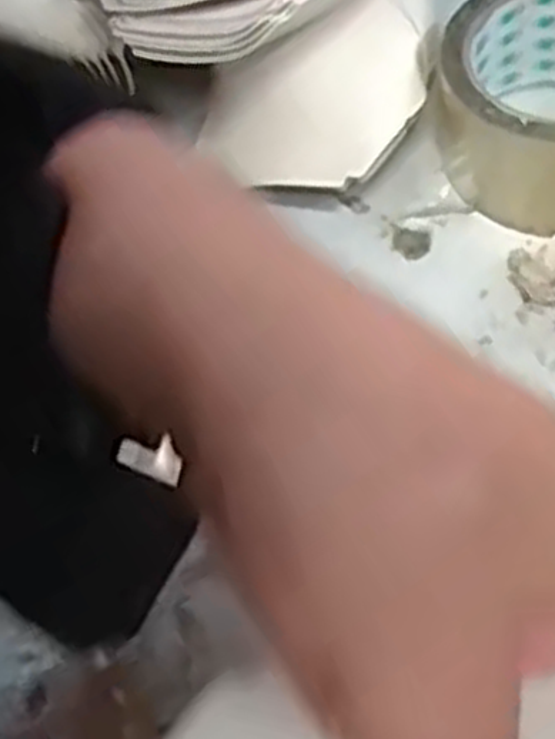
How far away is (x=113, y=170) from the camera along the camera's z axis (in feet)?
0.525

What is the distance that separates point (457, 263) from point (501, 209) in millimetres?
30

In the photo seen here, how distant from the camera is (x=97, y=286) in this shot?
0.520ft

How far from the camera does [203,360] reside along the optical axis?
0.155m

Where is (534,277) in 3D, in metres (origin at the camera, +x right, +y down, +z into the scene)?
(0.105, -0.037, 0.431)

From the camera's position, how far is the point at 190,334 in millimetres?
156

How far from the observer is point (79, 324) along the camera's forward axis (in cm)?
16.4

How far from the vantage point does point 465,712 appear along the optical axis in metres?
0.137

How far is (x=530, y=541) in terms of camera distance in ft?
0.471

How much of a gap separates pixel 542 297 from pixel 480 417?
11.59 inches

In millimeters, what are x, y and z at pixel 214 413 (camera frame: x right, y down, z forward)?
(-9, 6, 153)

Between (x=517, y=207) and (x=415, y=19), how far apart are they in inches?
3.62

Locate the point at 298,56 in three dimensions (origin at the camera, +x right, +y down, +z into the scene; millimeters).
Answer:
(9, -134, 453)

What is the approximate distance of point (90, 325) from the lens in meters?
0.164

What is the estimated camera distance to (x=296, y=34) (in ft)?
1.480
